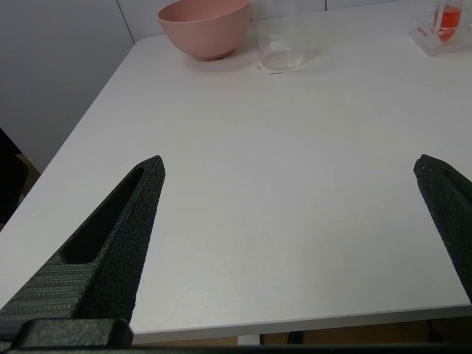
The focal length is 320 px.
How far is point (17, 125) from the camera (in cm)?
81.2
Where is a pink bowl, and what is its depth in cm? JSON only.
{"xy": [203, 23], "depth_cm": 44.6}
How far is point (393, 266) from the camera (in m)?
0.229
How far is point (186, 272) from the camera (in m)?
0.249
